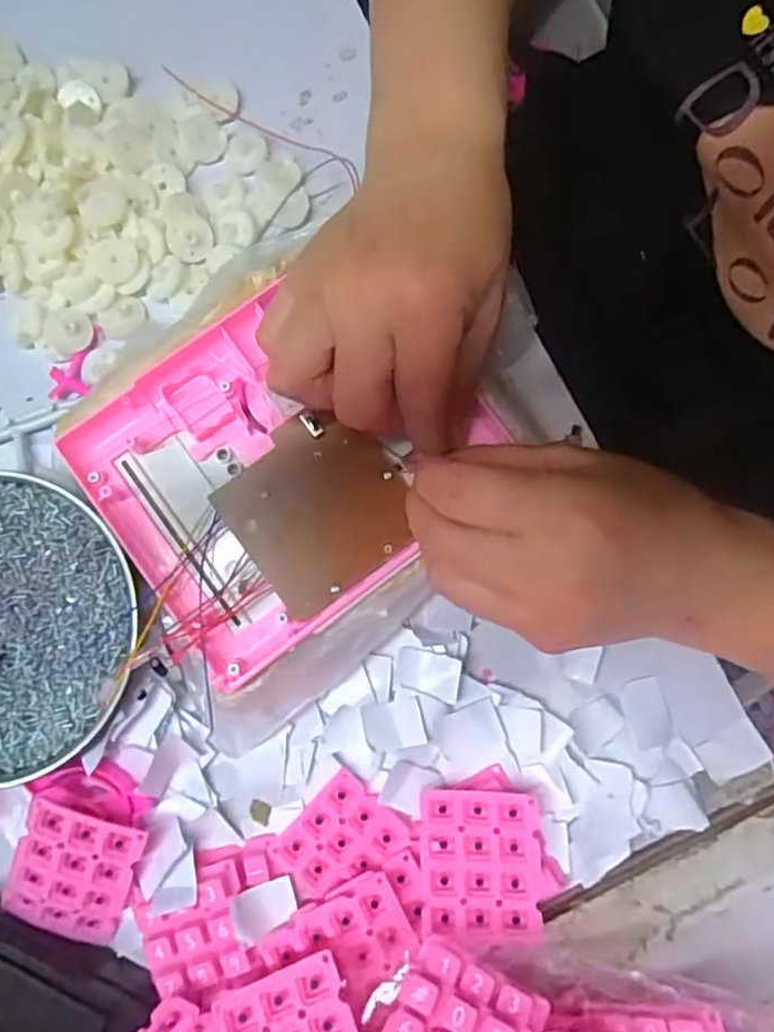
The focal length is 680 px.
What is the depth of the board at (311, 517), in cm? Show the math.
Edges: (248, 558), (389, 453)
Real size ≈ 7.6 cm
Apparent size = √((389 - 248)² + (558 - 453)²) = 176 px
Distance = focal length · real size / apparent size = 680 · 7.6 / 176 = 29.4 cm
